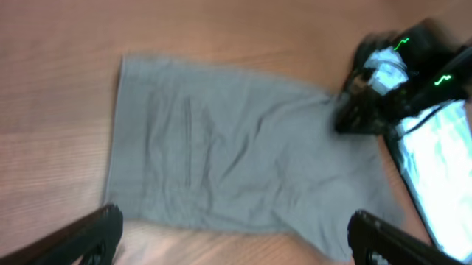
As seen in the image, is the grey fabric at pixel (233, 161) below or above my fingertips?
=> above
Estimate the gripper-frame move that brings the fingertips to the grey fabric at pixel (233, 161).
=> 0.5 cm to the left, 12.9 cm down and 24.1 cm forward
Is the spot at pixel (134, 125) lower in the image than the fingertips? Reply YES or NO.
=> NO
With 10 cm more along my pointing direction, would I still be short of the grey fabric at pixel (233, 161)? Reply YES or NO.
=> YES
